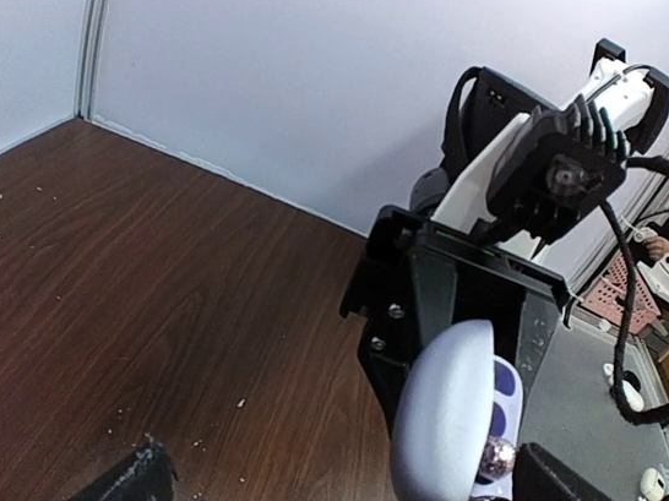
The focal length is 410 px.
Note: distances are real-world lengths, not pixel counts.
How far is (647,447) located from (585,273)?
0.337 m

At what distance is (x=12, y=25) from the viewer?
1.407 feet

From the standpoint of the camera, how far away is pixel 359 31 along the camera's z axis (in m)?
0.557

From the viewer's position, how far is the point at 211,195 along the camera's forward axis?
1.995 ft

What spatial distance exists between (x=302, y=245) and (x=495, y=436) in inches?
19.29

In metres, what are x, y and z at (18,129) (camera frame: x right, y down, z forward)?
(-0.539, -0.210, 0.543)

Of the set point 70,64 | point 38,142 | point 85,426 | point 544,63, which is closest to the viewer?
point 85,426

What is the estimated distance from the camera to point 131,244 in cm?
46.6

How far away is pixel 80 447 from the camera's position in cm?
26.6

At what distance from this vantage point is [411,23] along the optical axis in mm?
536

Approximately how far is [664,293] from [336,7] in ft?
3.955

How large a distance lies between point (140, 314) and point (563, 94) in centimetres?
64.5

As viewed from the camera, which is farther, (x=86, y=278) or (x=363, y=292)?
(x=86, y=278)

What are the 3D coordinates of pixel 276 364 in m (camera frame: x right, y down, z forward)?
(-0.060, 0.117, 0.412)

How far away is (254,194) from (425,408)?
1.936 ft

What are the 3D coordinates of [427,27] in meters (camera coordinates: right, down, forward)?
(0.134, -0.327, 0.534)

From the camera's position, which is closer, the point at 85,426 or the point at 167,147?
the point at 85,426

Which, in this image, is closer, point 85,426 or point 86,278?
point 85,426

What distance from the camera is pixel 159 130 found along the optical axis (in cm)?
70.4

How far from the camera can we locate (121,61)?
2.121ft

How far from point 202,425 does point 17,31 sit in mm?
628

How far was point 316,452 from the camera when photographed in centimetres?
34.7

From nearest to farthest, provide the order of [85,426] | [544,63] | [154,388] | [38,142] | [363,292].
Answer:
[363,292]
[85,426]
[154,388]
[544,63]
[38,142]
